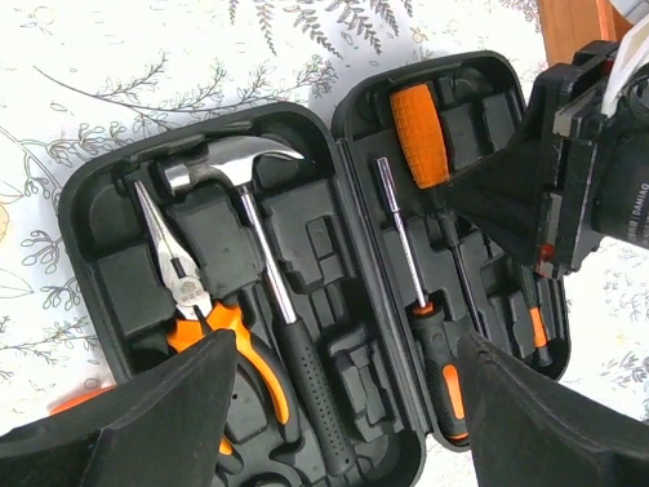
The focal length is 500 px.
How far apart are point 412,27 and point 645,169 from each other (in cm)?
19.3

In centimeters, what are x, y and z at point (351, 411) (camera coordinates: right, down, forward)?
(1.7, 10.4, 30.3)

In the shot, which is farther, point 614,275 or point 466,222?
point 614,275

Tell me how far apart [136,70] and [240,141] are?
0.06 metres

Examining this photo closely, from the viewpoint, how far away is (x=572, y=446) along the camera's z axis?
0.218 ft

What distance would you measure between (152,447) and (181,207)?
177 mm

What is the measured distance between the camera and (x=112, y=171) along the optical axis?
243mm

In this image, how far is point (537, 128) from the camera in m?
0.23

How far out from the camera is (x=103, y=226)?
0.829ft

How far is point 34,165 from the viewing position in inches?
9.73

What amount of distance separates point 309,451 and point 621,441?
0.831ft

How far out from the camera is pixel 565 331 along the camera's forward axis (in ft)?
1.24

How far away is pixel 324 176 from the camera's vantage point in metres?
0.29

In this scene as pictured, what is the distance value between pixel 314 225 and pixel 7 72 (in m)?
0.16

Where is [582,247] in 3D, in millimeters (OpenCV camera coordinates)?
(122, 2, 229)

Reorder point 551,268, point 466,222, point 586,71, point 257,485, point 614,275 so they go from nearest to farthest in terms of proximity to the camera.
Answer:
point 586,71
point 551,268
point 257,485
point 466,222
point 614,275

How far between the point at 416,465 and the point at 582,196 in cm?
20.6

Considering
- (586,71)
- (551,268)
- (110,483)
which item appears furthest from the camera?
(551,268)

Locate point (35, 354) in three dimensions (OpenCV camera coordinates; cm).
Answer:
(-14.1, 5.5, 24.9)

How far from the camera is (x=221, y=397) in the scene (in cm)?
13.2

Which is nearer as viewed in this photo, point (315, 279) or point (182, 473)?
point (182, 473)

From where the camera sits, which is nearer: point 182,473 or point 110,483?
point 110,483

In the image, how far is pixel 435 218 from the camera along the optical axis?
32.1 centimetres
